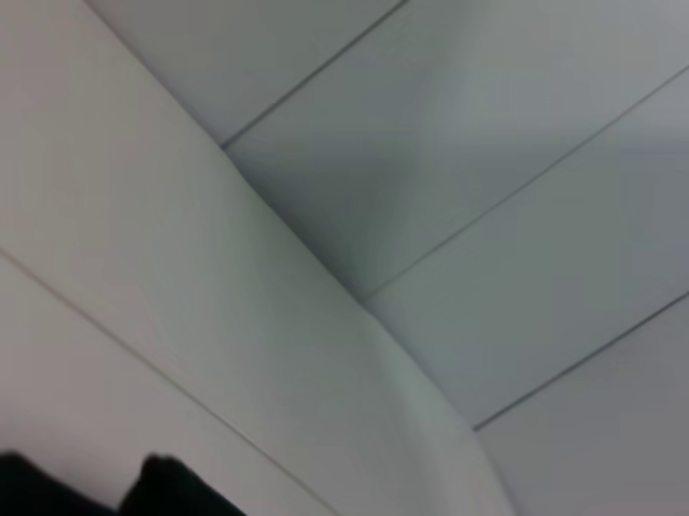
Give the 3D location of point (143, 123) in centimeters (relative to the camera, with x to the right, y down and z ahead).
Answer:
(-20.1, -14.5, 68.6)

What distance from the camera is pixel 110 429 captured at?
1.071 feet

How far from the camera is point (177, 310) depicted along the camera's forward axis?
1.561 feet

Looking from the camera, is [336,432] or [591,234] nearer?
[336,432]

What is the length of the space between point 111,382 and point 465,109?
71.8 cm

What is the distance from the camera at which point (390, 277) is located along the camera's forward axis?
1.069 meters

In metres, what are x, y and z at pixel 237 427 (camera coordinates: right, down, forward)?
(-0.067, 0.111, 0.442)

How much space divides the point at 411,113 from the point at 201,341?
56.3 cm

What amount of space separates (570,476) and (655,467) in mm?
136

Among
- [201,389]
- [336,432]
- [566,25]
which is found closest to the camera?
[201,389]

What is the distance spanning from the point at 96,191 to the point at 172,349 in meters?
0.139

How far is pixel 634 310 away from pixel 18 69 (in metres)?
1.051

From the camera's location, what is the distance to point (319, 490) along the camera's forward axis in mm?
496

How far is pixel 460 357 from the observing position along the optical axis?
3.869 ft

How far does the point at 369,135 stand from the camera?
938 mm

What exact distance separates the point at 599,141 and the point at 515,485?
0.609 metres

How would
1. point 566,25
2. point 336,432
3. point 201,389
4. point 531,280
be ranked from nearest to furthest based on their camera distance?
1. point 201,389
2. point 336,432
3. point 566,25
4. point 531,280

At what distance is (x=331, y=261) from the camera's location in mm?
1036

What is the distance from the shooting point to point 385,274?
106.6cm

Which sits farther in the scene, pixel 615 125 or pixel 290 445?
pixel 615 125

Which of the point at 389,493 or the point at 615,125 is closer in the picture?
the point at 389,493

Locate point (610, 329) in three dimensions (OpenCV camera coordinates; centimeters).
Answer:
(49.4, 12.2, 119.4)

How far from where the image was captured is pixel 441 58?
89.6 cm
